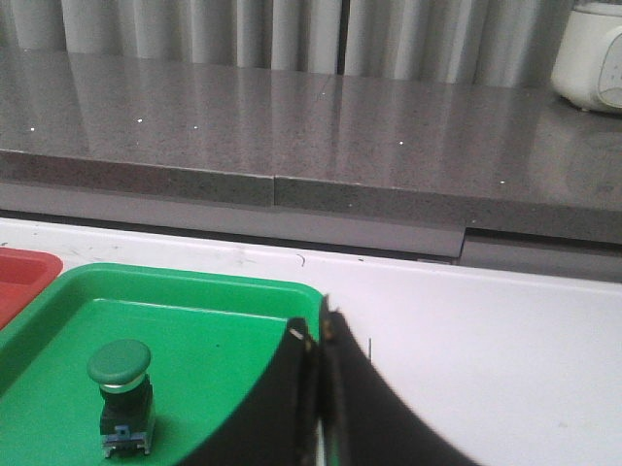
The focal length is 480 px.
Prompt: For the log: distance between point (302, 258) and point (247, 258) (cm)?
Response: 6.5cm

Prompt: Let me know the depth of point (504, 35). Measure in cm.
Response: 105.5cm

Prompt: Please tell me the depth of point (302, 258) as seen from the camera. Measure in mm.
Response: 567mm

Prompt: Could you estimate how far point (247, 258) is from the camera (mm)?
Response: 561mm

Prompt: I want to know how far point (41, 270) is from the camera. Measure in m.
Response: 0.481m

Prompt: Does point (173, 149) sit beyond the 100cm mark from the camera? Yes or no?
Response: No

